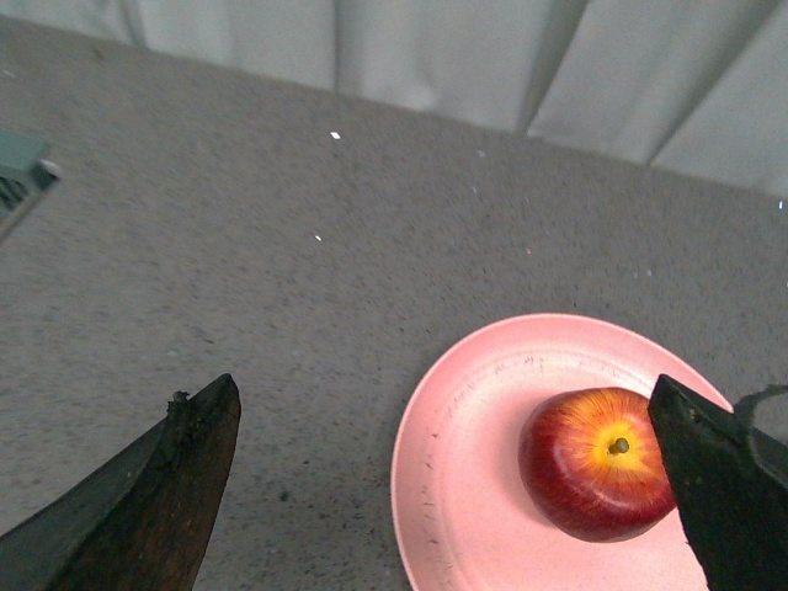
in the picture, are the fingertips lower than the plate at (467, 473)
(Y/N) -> N
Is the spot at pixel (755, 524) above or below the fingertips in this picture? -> below
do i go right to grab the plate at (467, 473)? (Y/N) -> Y
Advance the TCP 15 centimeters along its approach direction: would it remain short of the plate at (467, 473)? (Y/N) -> N
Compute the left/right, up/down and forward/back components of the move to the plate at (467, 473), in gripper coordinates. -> 3.3 centimeters to the right, 16.1 centimeters down and 11.8 centimeters forward
